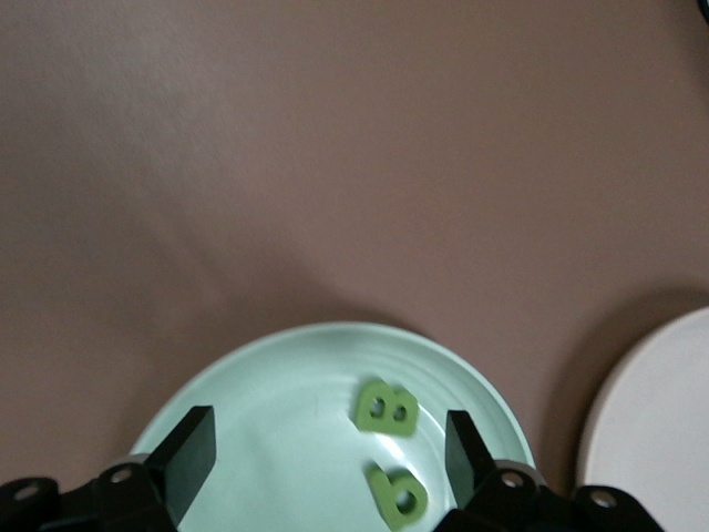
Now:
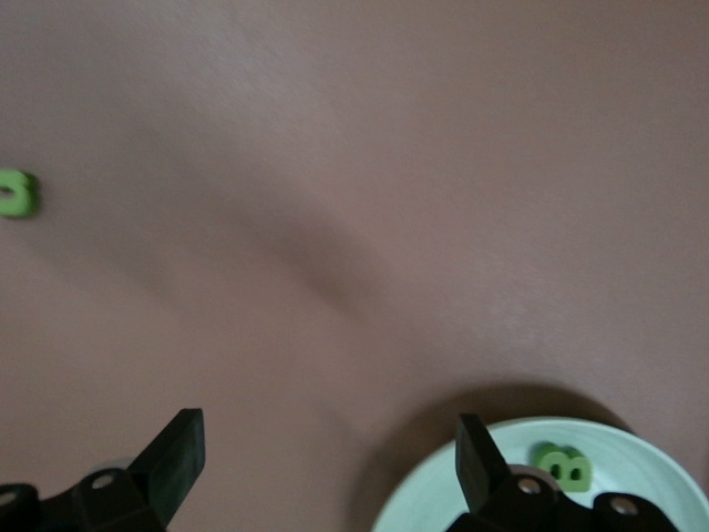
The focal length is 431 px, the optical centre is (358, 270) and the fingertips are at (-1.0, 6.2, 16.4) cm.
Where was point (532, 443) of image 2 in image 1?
[360, 375]
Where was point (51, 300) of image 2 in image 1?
out of view
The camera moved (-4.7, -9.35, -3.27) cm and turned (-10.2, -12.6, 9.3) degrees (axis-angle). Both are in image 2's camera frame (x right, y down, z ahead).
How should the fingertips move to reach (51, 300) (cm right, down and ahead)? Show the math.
In image 1: out of view, so can't triangulate
Depth by eye ≈ 24.0 cm
Right of the camera ≈ -17.3 cm
Down from the camera ≈ 1.7 cm
Offset = (right, down, depth) − fingertips = (-17.3, 1.7, 24.0) − (-1.0, 6.2, 16.4) = (-16.3, -4.5, 7.6) cm
Is that point where the fingertips would close? no
